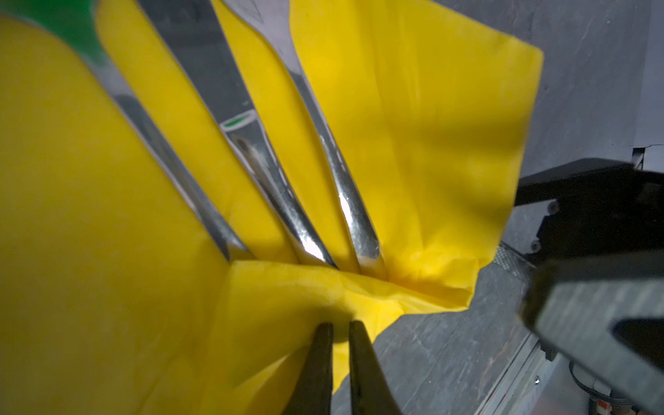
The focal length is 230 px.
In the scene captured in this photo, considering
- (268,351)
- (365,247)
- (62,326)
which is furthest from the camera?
(365,247)

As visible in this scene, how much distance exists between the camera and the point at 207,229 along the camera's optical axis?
0.07 m

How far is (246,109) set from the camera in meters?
0.07

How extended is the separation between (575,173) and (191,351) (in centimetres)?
16.1

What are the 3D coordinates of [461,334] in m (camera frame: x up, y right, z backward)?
(-0.087, 0.090, -0.167)

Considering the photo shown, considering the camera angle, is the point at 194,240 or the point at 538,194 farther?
the point at 538,194

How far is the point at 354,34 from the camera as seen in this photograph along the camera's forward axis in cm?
8.3

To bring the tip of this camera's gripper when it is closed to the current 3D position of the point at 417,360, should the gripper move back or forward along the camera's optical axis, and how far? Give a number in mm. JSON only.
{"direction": "forward", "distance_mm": 49}

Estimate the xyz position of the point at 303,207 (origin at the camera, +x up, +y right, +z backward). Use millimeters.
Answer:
(-1, -12, -85)

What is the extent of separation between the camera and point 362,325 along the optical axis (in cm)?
8.8

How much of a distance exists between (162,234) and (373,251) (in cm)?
7.5

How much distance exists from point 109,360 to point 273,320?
43mm

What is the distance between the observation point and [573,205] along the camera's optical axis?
0.354ft

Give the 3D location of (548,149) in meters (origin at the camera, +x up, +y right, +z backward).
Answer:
(0.043, 0.180, -0.197)

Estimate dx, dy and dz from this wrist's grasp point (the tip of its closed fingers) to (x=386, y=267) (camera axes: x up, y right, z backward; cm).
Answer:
(2.4, 2.4, -1.4)

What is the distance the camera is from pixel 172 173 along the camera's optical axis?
0.06m

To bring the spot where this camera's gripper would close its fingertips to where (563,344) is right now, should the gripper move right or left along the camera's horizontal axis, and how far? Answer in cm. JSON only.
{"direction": "right", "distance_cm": 5.4}

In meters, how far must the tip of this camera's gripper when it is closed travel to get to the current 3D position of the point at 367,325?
0.02

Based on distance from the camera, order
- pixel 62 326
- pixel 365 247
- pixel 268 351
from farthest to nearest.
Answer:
pixel 365 247 → pixel 268 351 → pixel 62 326

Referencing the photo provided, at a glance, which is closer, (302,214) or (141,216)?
(141,216)

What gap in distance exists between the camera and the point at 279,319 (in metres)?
0.08

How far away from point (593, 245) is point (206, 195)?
0.16m

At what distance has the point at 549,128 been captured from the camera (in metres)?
0.19

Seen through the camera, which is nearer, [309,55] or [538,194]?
[309,55]

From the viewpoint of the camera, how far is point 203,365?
0.244 feet

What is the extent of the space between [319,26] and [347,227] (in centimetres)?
6.7
